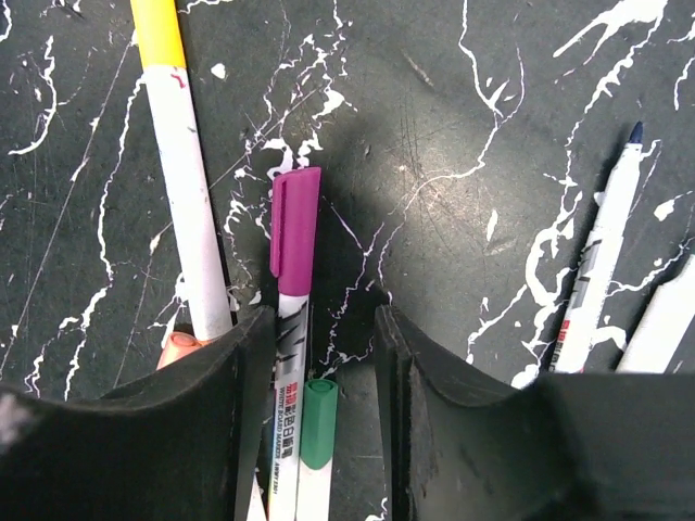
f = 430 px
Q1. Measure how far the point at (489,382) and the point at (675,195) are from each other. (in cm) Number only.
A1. 11.6

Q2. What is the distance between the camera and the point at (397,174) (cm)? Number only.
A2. 14.1

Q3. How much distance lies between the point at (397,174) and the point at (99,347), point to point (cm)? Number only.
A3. 12.4

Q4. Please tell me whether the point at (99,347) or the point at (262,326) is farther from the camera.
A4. point at (99,347)

